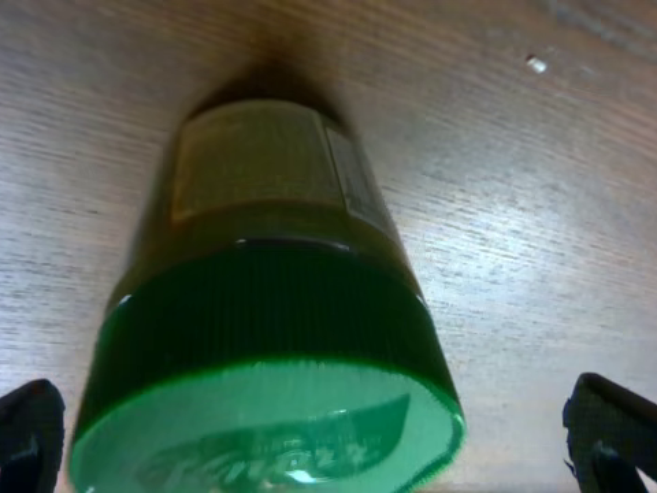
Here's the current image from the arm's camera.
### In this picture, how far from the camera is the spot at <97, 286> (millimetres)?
approximately 154 mm

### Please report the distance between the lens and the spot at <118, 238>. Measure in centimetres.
approximately 14.2 cm

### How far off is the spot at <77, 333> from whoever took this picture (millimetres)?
approximately 168 mm

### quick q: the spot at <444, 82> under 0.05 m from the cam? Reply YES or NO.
NO

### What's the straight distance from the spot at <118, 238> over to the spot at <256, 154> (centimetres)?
approximately 7.4 cm

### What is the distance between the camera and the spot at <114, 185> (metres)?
approximately 0.129 m

